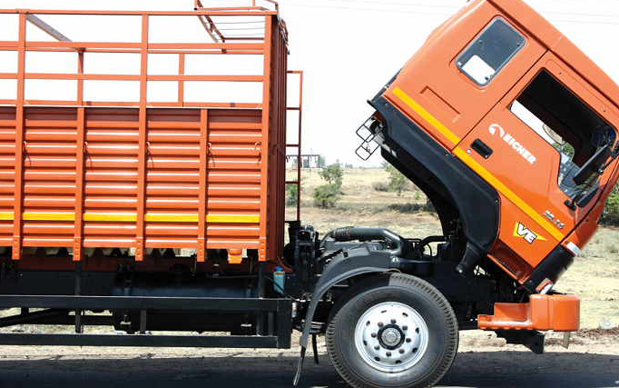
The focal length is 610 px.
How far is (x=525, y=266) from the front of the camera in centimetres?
571

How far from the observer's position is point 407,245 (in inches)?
252

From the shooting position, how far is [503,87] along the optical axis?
5.60 meters

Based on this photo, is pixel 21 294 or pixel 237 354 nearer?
pixel 21 294

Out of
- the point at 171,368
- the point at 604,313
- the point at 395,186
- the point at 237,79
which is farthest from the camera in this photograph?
the point at 395,186

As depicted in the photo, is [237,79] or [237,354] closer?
[237,79]

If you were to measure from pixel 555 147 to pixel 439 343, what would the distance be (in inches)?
83.2

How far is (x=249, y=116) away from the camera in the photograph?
5683 mm

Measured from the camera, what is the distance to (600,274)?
60.4 feet

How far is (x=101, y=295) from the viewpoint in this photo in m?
6.09

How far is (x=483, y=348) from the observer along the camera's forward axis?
815 cm

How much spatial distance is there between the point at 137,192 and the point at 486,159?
126 inches

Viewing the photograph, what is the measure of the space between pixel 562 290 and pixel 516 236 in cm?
1078

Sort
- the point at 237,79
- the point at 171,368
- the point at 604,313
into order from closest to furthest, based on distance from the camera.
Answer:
the point at 237,79 < the point at 171,368 < the point at 604,313

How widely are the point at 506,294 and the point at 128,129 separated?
3990mm

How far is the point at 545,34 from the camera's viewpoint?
5575 mm

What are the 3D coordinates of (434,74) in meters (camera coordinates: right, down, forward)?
(1.15, -1.11, 5.64)

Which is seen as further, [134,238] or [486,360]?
[486,360]

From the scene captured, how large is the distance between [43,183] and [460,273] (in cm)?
400

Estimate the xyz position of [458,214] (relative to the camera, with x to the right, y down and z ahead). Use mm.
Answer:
(1562, 218, 6367)

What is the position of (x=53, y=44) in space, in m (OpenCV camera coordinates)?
(-2.32, -1.36, 5.63)

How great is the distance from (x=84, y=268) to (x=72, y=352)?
8.33 feet

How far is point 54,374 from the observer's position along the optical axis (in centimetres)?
682
